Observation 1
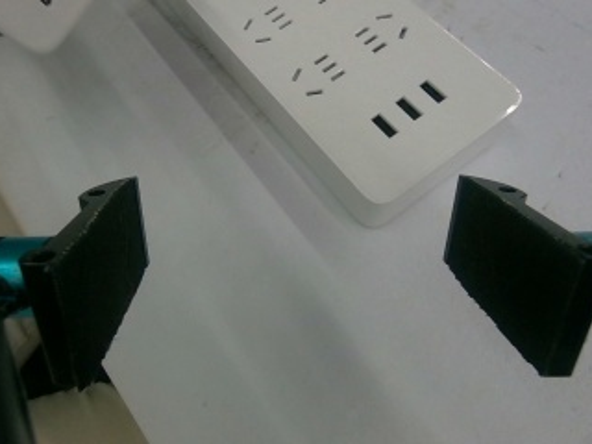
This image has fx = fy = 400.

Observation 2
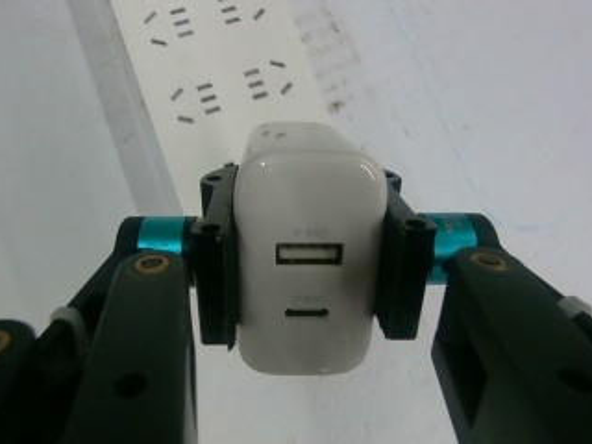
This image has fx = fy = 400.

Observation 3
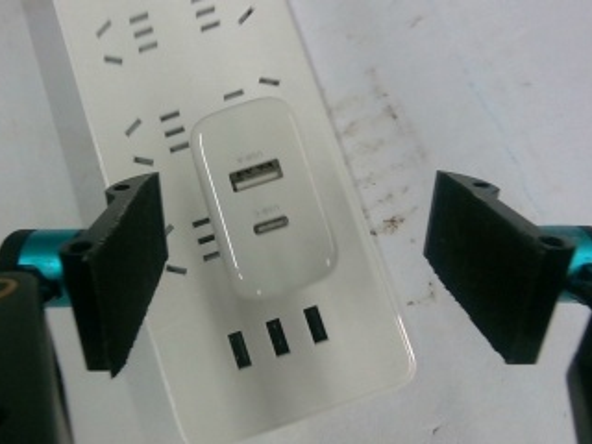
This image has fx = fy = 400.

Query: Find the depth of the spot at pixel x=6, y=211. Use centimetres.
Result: ~16.9 cm.
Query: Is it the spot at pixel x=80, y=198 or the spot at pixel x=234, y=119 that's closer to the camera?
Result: The spot at pixel x=234, y=119.
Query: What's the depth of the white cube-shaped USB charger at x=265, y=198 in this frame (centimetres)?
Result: ~14.3 cm.
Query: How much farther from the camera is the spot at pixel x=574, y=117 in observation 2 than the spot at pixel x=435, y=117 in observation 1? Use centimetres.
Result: 9.2 cm.
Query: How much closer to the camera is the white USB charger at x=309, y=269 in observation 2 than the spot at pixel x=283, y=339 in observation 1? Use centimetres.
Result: 8.4 cm.
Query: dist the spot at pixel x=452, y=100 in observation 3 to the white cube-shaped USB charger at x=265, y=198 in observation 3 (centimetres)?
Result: ~10.0 cm.
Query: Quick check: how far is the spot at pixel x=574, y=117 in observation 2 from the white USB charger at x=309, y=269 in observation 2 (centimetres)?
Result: ~25.8 cm.
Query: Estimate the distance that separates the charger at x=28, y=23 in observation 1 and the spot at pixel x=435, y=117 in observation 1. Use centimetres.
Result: ~15.7 cm.
